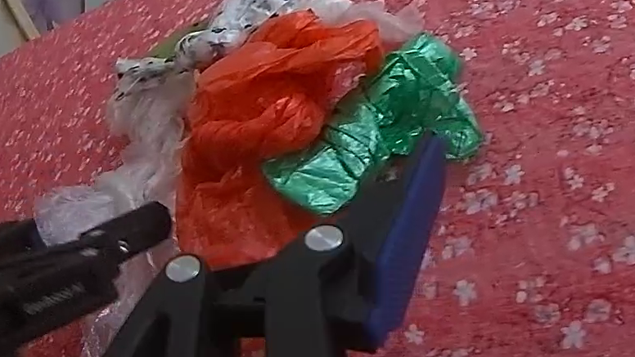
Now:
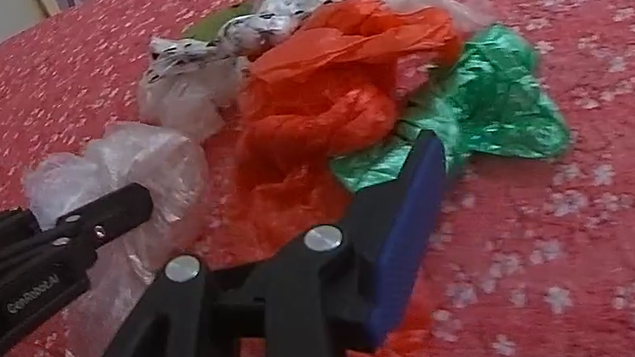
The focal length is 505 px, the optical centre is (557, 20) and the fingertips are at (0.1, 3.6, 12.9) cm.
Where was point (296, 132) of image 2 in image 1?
[230, 137]
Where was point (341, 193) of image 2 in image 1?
[271, 192]
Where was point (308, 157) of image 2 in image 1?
[242, 159]
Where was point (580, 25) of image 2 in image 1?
[505, 32]
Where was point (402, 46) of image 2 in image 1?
[327, 57]
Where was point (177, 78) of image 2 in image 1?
[142, 94]
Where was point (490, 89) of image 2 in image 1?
[413, 95]
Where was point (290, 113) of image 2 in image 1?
[227, 119]
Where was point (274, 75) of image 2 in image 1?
[215, 86]
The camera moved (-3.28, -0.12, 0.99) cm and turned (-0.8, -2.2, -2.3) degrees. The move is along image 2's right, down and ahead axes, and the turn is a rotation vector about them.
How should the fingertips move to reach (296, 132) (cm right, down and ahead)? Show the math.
Match in image 1: (230, 137)
Lens distortion: too large to triangulate
Depth ≈ 17.1 cm
Right of the camera ≈ -10.0 cm
Down from the camera ≈ 4.3 cm
Offset = (right, down, depth) - fingertips = (-10.0, 4.3, 17.1) - (0.1, 3.6, 12.9) = (-10.1, 0.7, 4.2) cm
Is that point where the fingertips would close? no
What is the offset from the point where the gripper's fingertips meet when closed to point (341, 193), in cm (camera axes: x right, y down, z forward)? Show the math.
Match in image 1: (271, 192)
Lens distortion: too large to triangulate
Depth ≈ 17.0 cm
Right of the camera ≈ -8.1 cm
Down from the camera ≈ 6.5 cm
Offset = (right, down, depth) - fingertips = (-8.1, 6.5, 17.0) - (0.1, 3.6, 12.9) = (-8.2, 2.9, 4.1) cm
Is that point where the fingertips would close? no
